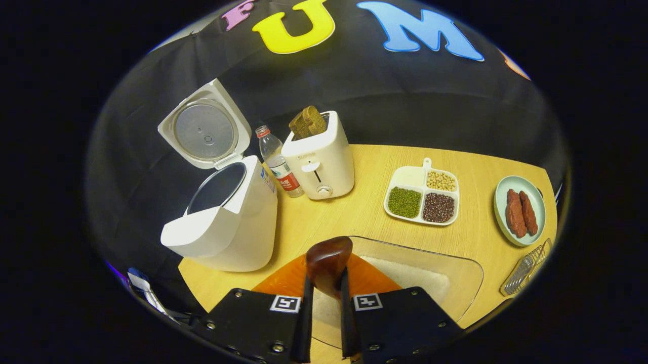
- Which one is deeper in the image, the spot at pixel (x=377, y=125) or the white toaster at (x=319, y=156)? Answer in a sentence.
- Seen from the camera, of the white toaster at (x=319, y=156) and the spot at pixel (x=377, y=125) the further one is the spot at pixel (x=377, y=125).
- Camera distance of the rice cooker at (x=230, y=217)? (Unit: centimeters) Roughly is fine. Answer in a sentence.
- The z-distance from the camera to the rice cooker at (x=230, y=217) is 23 cm.
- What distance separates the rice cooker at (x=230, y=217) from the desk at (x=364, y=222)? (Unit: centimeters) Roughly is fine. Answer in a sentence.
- The Euclidean distance from the rice cooker at (x=230, y=217) to the desk at (x=364, y=222) measures 25 cm.
